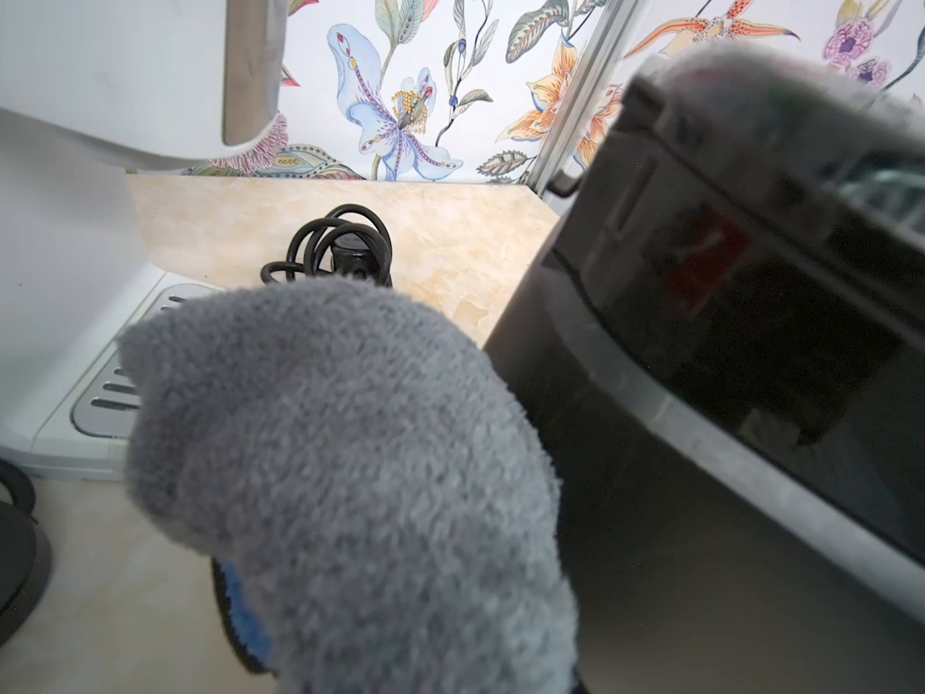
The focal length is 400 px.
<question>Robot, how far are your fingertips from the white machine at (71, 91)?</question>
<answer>About 15.6 centimetres.</answer>
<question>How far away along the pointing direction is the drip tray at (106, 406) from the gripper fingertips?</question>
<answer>About 9.3 centimetres.</answer>
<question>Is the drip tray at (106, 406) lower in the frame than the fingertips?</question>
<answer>No.</answer>
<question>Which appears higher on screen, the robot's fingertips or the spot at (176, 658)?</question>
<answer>The robot's fingertips.</answer>
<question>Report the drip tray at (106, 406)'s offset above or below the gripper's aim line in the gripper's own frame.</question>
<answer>Down by 2.3 centimetres.</answer>
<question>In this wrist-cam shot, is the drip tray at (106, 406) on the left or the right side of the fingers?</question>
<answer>Left.</answer>
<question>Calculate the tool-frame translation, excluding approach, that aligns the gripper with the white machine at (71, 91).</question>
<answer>Left by 10.8 centimetres, up by 9.7 centimetres.</answer>
